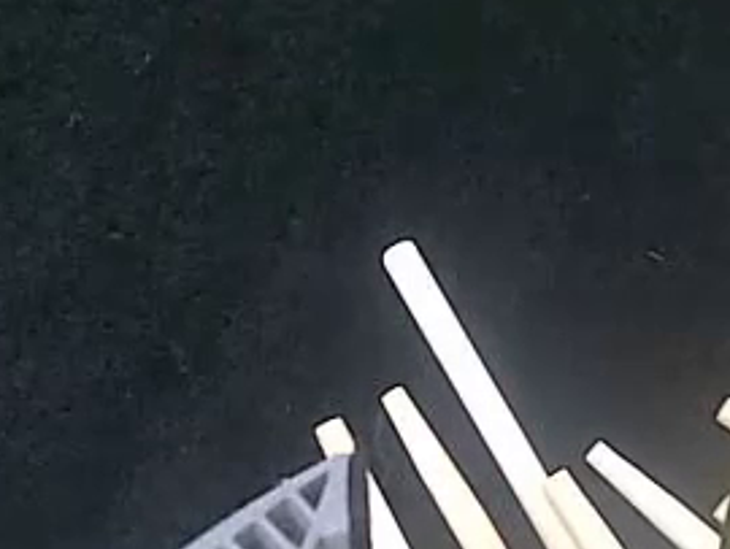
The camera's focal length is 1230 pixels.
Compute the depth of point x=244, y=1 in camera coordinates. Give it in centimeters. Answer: Roughly 20.8 centimeters.
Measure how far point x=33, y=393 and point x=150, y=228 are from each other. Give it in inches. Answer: Approximately 1.2 inches.
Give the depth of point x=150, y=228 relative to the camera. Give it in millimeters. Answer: Around 192 millimeters.
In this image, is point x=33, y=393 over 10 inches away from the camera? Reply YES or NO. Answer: NO
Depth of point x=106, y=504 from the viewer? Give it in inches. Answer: 6.9 inches from the camera.
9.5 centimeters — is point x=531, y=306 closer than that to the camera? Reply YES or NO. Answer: NO
